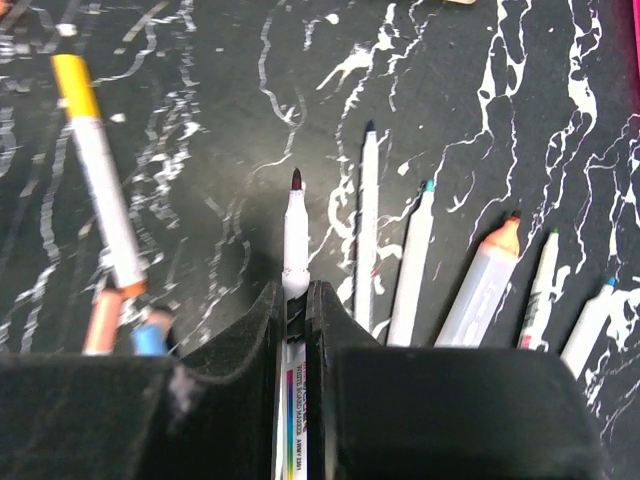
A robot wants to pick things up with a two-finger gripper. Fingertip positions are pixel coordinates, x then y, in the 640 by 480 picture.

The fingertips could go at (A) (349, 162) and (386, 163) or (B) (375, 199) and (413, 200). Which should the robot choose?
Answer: A

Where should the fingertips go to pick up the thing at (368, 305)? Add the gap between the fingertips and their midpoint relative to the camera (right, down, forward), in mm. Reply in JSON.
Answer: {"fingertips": [[338, 220], [391, 221]], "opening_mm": 30, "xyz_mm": [25, -13, 221]}

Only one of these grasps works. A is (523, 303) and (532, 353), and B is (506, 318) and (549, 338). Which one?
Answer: B

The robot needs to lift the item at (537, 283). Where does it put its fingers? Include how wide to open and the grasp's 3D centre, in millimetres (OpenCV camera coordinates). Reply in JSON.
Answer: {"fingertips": [[515, 278], [559, 290]], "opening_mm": 32, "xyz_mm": [133, 25, 239]}

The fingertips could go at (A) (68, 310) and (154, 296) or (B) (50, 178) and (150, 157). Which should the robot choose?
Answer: B

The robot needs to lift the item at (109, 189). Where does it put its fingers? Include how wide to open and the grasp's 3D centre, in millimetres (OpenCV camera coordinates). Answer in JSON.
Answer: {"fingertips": [[71, 187], [138, 171]], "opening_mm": 34, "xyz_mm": [-110, -33, 200]}

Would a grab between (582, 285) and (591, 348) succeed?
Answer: No

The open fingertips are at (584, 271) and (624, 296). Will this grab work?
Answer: No

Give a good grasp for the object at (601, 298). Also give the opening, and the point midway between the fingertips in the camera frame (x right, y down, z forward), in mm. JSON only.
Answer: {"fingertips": [[567, 303], [607, 327]], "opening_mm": 34, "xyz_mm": [168, 45, 245]}

